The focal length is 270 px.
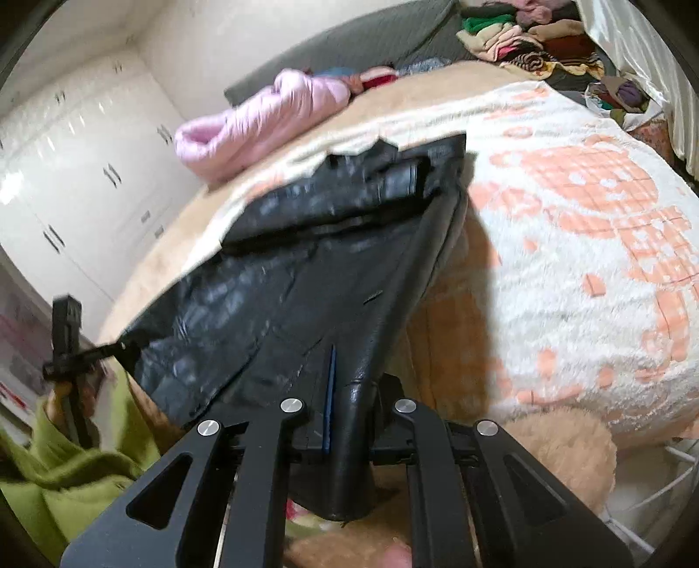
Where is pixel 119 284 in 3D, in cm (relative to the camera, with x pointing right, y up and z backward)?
(-192.0, 2.4, -165.8)

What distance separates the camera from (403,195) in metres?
0.299

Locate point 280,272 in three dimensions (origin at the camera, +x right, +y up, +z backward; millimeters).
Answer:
(-94, 21, -370)

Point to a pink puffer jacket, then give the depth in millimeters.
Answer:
(262,126), 1012 millimeters

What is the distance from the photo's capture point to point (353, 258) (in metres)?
0.319

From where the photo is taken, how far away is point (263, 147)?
3.546ft

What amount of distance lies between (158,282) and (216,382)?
1.924 ft

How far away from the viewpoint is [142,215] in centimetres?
187.1

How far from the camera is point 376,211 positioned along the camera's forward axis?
1.069ft

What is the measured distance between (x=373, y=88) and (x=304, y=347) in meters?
1.717

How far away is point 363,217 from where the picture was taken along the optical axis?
0.337 metres

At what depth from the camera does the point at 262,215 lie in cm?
44.6

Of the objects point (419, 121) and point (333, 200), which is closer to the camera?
point (333, 200)

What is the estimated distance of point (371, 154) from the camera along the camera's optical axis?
449 millimetres

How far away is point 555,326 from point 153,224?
2.753 meters

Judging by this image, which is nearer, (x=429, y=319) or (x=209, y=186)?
(x=429, y=319)

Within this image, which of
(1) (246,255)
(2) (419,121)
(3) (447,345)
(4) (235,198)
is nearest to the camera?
(3) (447,345)

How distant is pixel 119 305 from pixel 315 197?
1.057 meters
